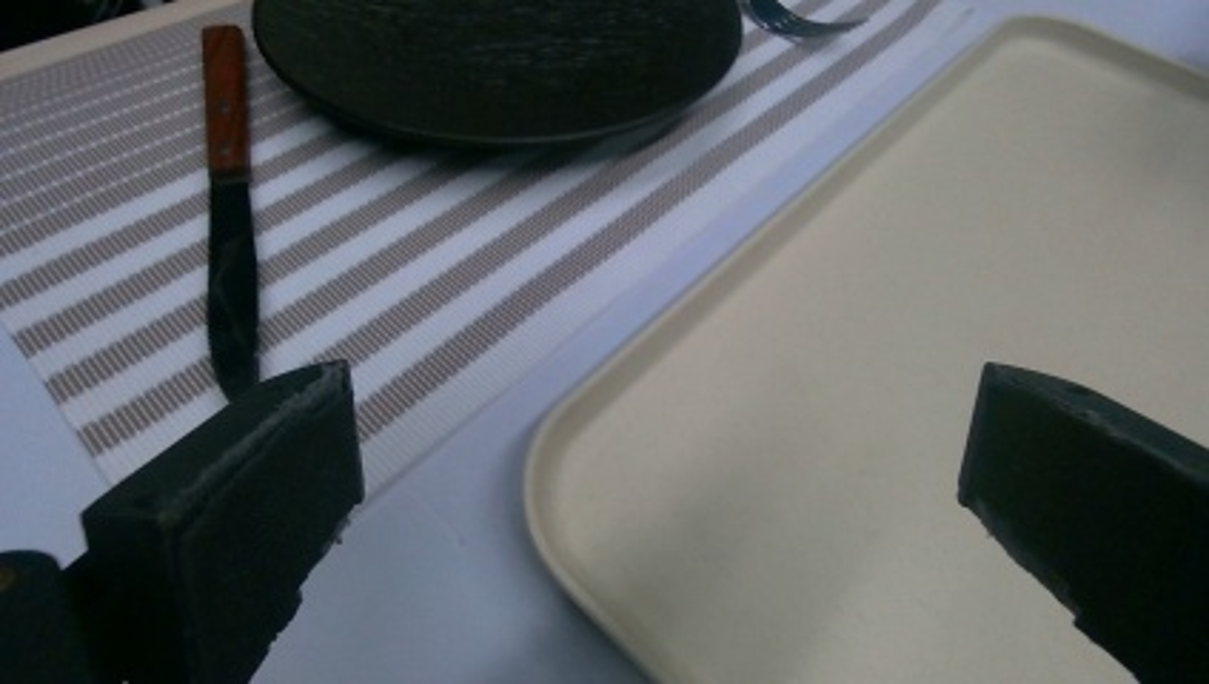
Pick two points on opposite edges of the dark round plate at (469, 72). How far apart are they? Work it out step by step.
True span ~ 17.1 cm
Opposite edges: (278, 72), (725, 72)
Apparent span = 725 - 278 = 447 px
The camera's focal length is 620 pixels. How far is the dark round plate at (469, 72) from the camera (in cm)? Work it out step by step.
Depth = focal length * true span / apparent span = 620 * 17.1 / 447 = 23.7 cm
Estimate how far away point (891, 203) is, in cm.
24.1
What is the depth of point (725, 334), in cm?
19.8
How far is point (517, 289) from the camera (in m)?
0.206
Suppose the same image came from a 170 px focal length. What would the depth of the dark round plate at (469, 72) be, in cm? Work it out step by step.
Depth = focal length * true span / apparent span = 170 * 17.1 / 447 = 6.5 cm
